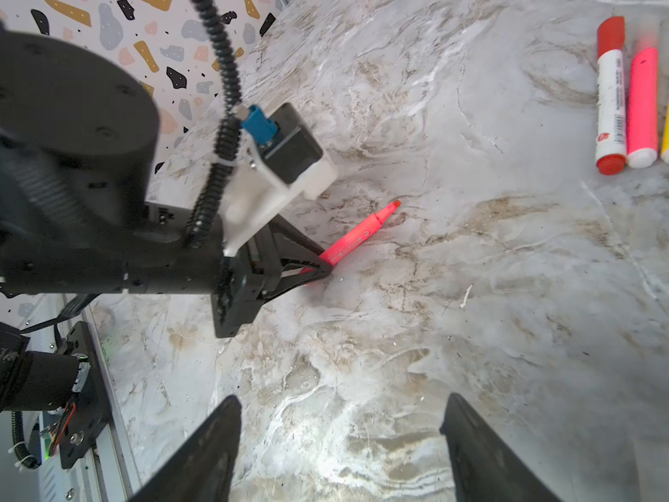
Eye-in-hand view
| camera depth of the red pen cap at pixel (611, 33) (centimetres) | 22.9 |
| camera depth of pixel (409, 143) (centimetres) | 30.0 |
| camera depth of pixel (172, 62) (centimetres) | 59.1 |
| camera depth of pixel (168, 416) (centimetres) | 30.4 |
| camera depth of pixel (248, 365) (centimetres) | 28.2 |
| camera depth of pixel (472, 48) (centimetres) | 31.4 |
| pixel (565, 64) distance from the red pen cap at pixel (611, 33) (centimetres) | 3.2 |
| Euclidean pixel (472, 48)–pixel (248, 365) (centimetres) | 40.3 |
